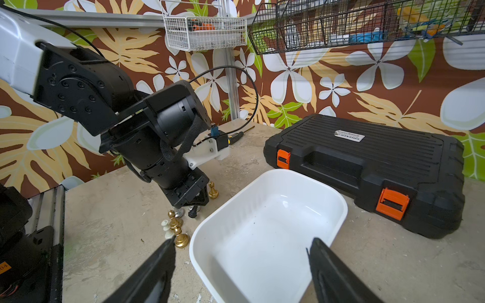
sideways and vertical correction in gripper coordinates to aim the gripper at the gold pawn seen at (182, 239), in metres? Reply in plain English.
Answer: It's 0.111 m left and 0.191 m down in the gripper's frame.
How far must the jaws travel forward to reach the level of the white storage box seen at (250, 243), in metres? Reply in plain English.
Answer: About 0.141 m, forward only.
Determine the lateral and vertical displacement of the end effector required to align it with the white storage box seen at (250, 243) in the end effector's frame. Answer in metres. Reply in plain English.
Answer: Shift 0.014 m right and 0.187 m down.
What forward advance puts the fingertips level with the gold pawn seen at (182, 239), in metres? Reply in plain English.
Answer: 0.152 m ahead.
